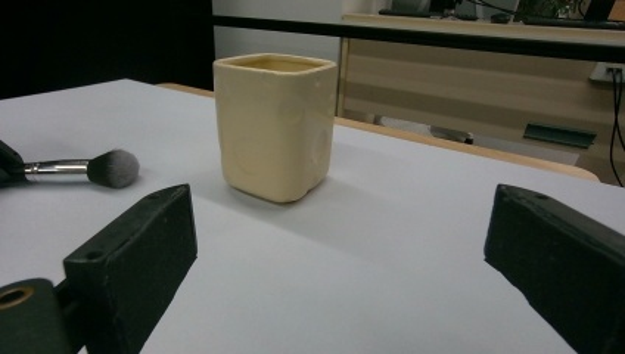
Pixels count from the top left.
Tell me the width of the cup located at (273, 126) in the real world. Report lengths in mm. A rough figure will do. 96 mm wide.
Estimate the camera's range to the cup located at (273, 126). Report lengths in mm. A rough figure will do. Depth: 232 mm.
